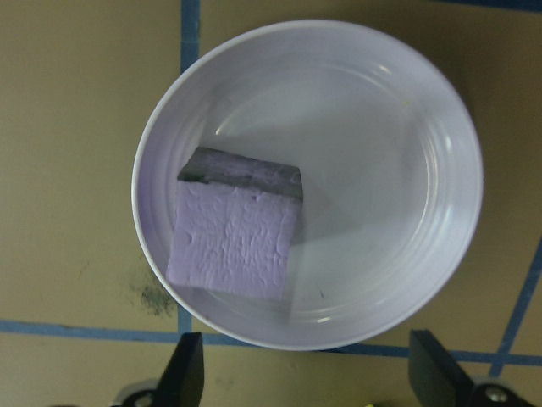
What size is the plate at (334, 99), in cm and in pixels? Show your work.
Real size ≈ 19.6 cm
Edges: (132, 185), (482, 185)
Size in the image = 482 − 132 = 350 px
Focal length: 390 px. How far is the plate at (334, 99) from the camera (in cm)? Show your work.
Distance from the camera = focal length × real size ÷ size in the image = 390 × 19.6 ÷ 350 = 21.8 cm
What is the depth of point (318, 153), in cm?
23.6
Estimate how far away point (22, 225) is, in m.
0.253
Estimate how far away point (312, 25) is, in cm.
19.1
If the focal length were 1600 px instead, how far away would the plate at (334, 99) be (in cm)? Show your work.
Distance from the camera = focal length × real size ÷ size in the image = 1600 × 19.6 ÷ 350 = 89.6 cm
